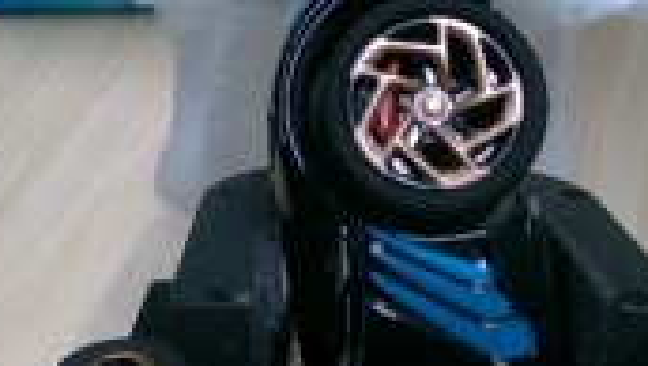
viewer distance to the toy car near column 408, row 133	0.085 metres
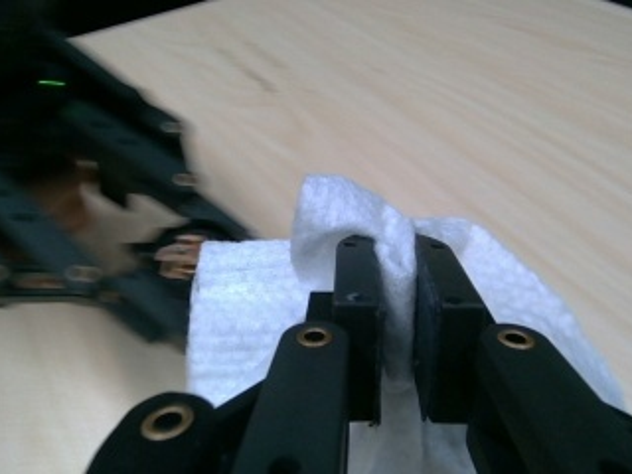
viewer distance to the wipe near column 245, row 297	0.098 metres
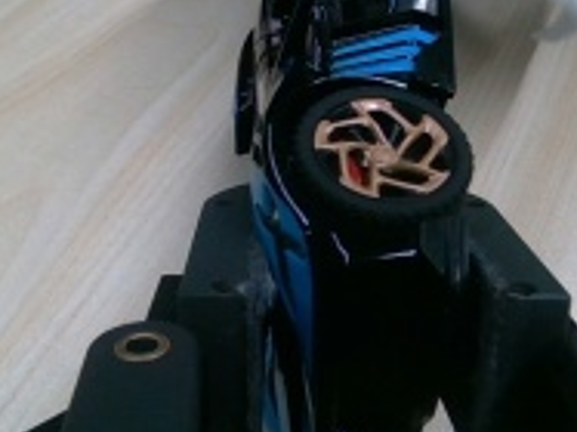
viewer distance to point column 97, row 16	0.198 metres
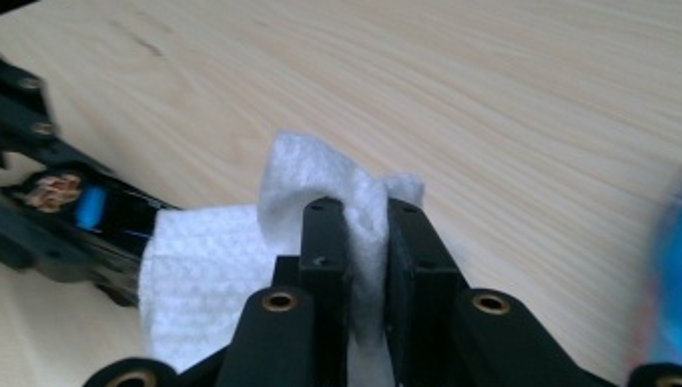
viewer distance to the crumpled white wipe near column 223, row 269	0.103 metres
